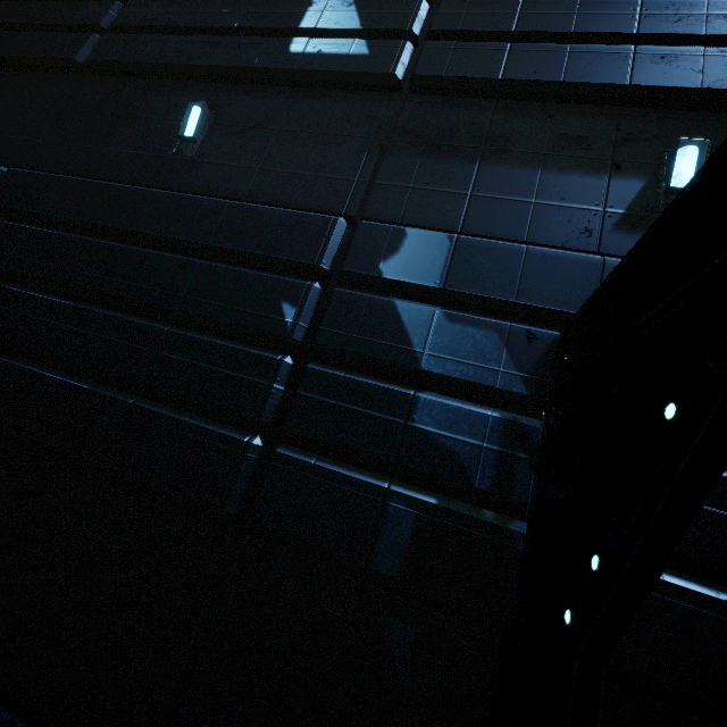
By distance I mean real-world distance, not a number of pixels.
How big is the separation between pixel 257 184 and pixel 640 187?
480 centimetres

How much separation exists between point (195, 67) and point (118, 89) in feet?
5.38

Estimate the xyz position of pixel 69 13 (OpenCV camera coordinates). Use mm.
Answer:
(-5743, -6854, 7109)

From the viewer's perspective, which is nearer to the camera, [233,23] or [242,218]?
[242,218]

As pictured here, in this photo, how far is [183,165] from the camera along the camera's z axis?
551 centimetres

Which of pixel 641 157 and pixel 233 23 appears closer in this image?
pixel 641 157

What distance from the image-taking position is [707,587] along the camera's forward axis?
9.18ft

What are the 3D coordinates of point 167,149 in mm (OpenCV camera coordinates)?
(-3066, -3350, 5688)

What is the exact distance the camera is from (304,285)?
13.8 ft

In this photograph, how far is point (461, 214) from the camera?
444cm

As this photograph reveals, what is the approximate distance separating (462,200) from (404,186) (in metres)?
0.77

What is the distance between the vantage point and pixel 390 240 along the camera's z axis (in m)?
4.23

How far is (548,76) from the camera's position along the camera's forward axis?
4648mm

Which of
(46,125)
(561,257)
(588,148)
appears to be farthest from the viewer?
(46,125)

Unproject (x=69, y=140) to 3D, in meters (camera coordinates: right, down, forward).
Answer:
(-4.97, -3.78, 6.16)

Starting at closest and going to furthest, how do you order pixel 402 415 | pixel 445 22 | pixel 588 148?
1. pixel 402 415
2. pixel 588 148
3. pixel 445 22

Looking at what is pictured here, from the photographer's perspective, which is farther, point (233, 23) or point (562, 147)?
point (233, 23)

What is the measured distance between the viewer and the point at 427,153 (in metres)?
4.83

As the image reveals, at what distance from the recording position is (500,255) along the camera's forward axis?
3.95 metres

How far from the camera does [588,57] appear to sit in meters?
4.64

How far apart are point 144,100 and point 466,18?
531cm

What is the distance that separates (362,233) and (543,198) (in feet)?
7.20

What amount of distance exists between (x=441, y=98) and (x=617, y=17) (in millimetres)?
2414
